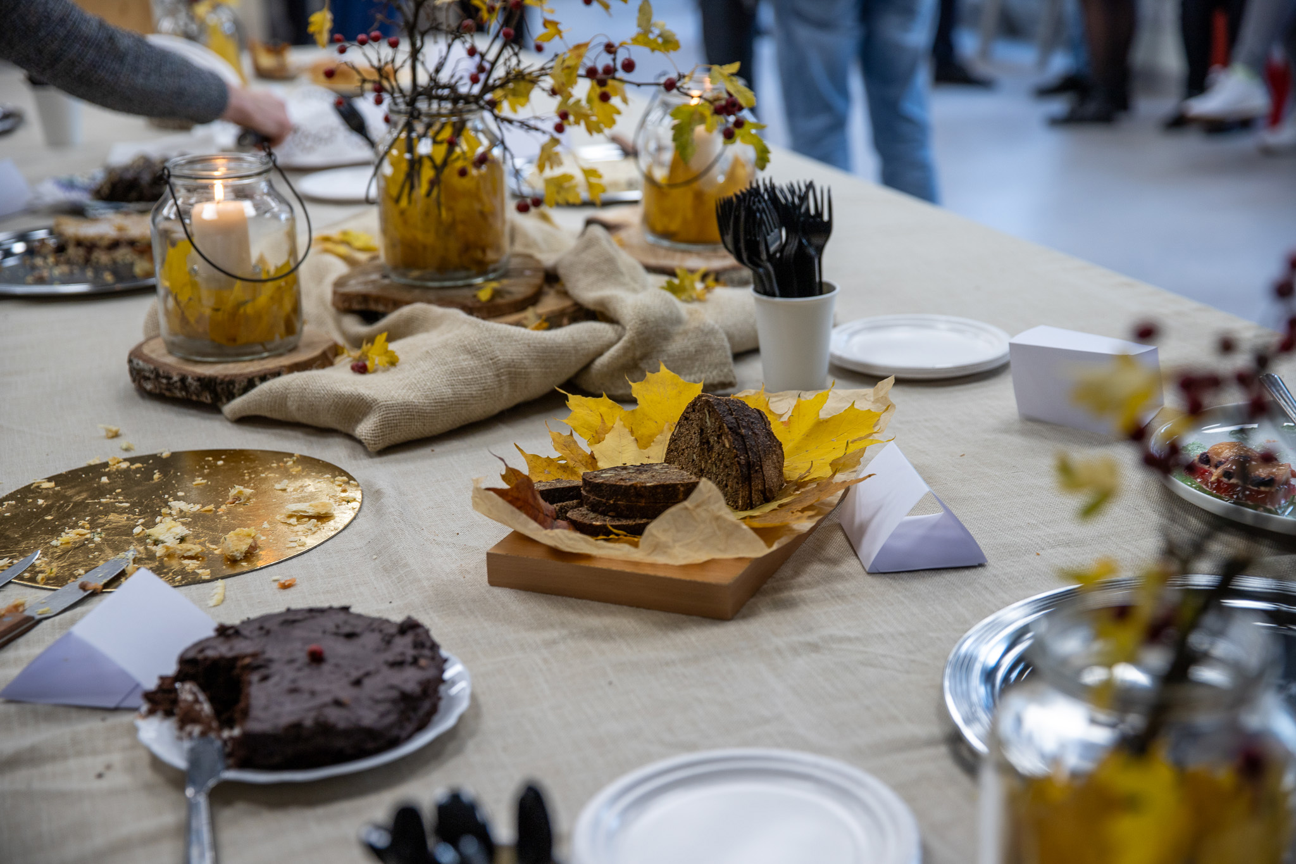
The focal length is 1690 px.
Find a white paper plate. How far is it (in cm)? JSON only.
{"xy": [438, 725], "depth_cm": 108.1}
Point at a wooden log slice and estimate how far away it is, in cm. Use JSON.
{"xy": [466, 299], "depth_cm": 174.9}
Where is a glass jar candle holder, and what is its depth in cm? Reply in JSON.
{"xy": [228, 246], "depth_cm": 159.3}
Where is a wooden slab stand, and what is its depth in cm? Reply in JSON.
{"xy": [634, 576], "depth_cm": 121.7}
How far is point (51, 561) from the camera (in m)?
1.295
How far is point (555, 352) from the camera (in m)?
1.590
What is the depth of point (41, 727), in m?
1.116
